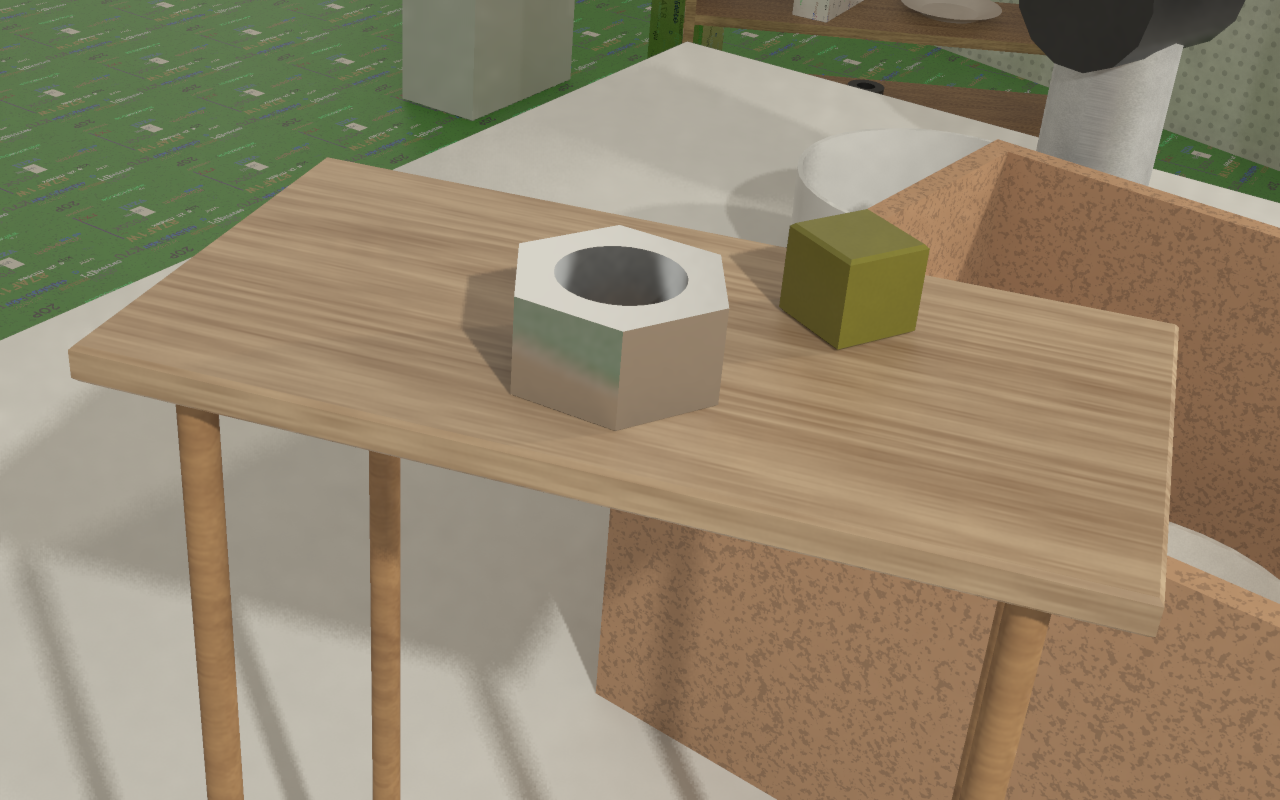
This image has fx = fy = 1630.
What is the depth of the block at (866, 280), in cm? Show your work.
Physical span: about 2.8 cm
Edges: (784, 270), (922, 288)
Apparent span = sqrt((922 - 784)^2 + (288 - 270)^2) = 139 px
Distance = focal length * physical span / apparent span = 1630 * 2.8 / 139 = 32.8 cm
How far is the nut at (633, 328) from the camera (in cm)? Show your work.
Physical span: about 3.8 cm
Edges: (513, 318), (725, 337)
Apparent span = sqrt((725 - 513)^2 + (337 - 318)^2) = 213 px
Distance = focal length * physical span / apparent span = 1630 * 3.8 / 213 = 29.1 cm
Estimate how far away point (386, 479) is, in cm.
41.5
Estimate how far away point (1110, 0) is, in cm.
95.3
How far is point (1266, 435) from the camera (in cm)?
76.9
